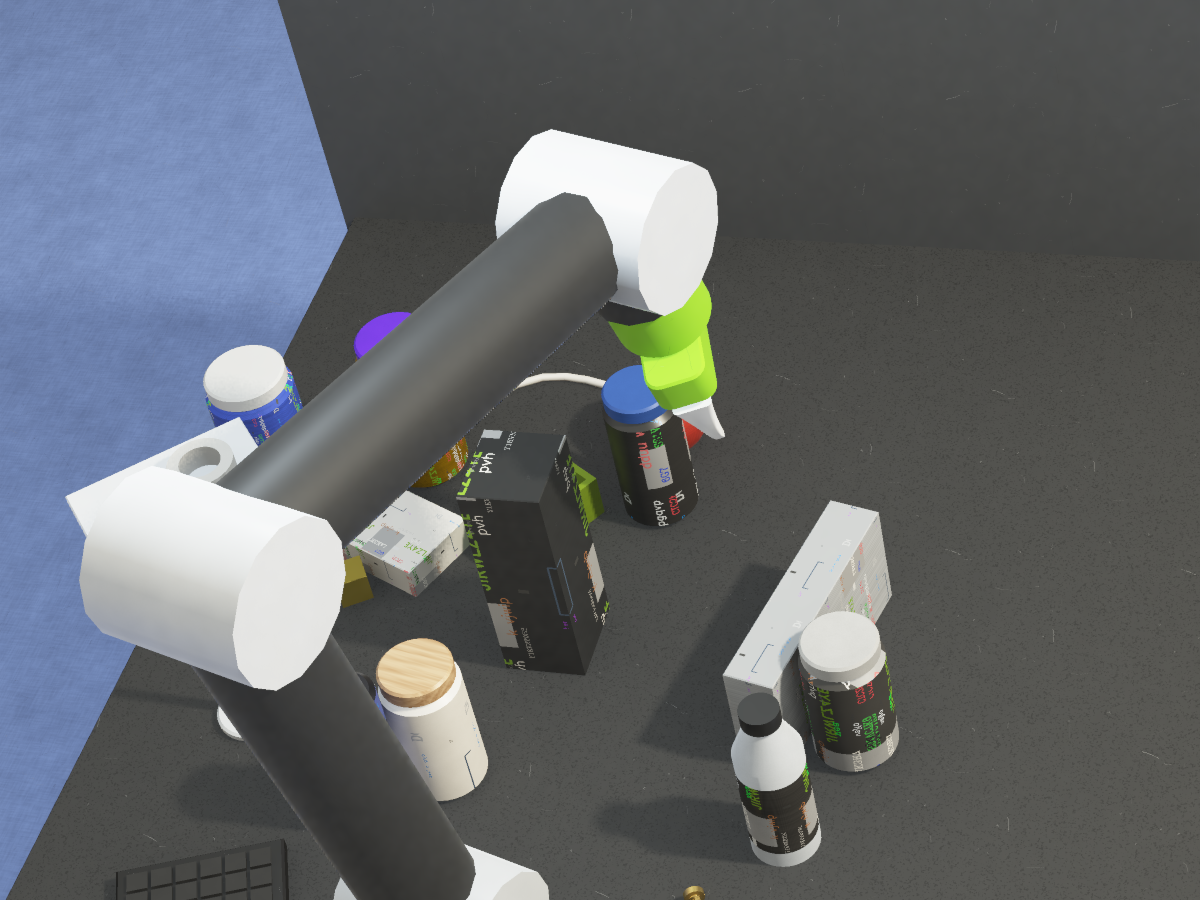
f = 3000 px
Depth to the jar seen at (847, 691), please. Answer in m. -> 2.15
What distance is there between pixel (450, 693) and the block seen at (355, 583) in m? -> 0.25
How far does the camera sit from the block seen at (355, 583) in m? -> 2.43
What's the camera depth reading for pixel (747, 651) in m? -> 2.20
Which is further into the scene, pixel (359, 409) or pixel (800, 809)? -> pixel (800, 809)
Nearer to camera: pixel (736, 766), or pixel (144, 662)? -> pixel (736, 766)
